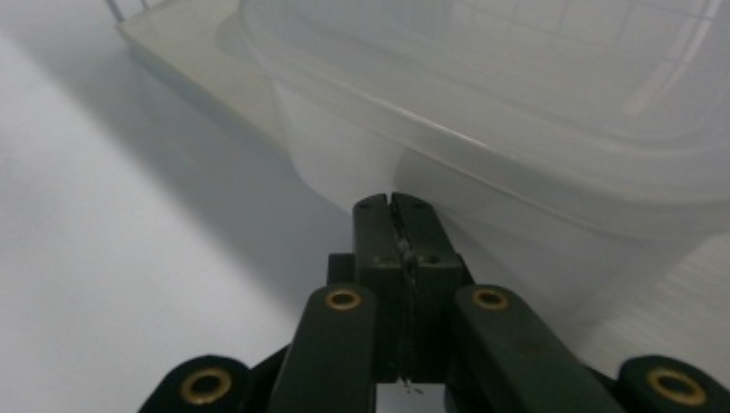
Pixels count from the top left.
[INFO] pixel x=473, y=222 camera depth: 10.2 cm
[INFO] distant one of pixel x=248, y=188, pixel x=416, y=402: pixel x=248, y=188
[INFO] pixel x=149, y=275 range from camera: 15.6 cm
[INFO] pixel x=52, y=267-to-pixel x=58, y=172 depth gap: 2.8 cm
[INFO] pixel x=378, y=232 depth estimate: 9.4 cm
[INFO] real distance pixel x=473, y=222 to pixel x=58, y=172: 18.6 cm
